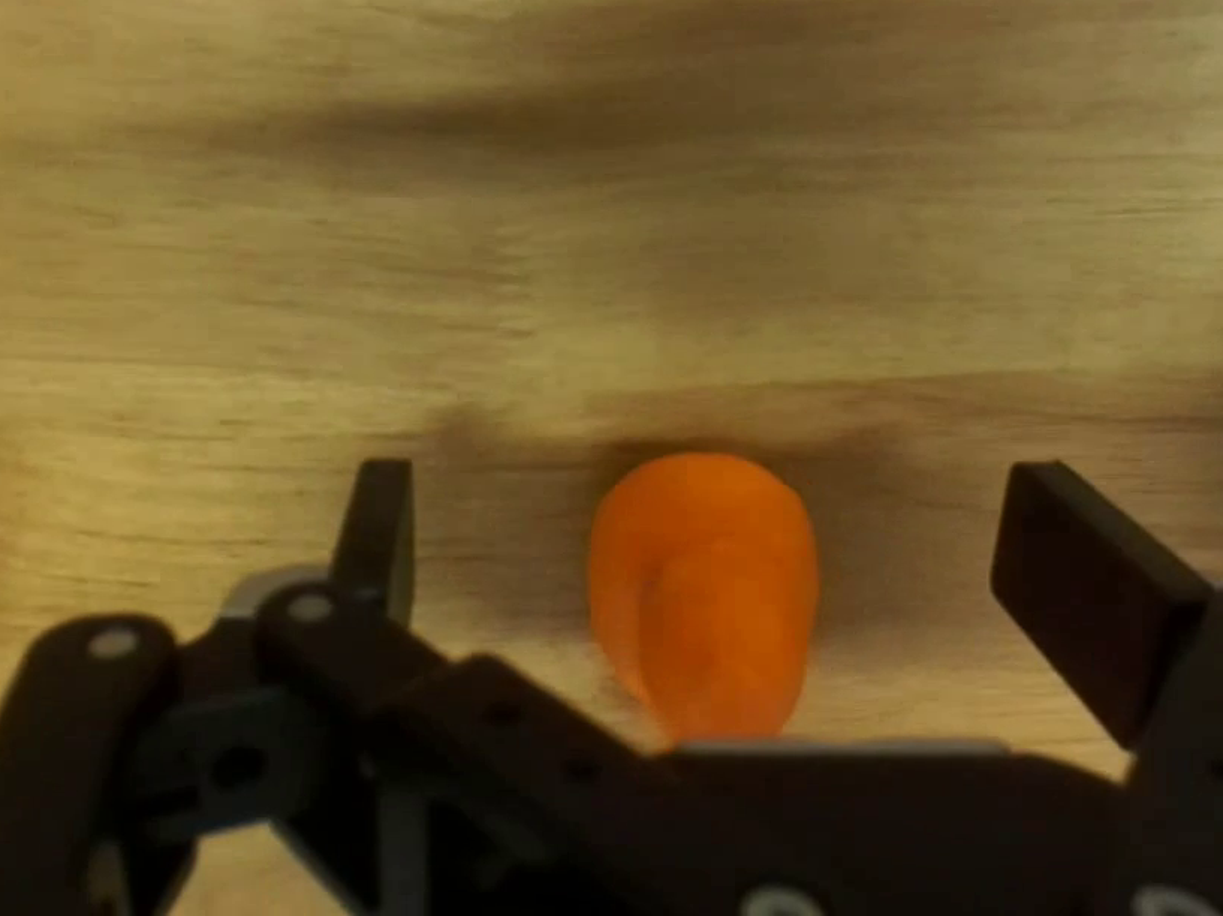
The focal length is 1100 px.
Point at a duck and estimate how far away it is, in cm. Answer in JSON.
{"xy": [710, 615], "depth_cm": 15.0}
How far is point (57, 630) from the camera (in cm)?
10.8
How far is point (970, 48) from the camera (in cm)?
16.6
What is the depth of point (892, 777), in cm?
9.3
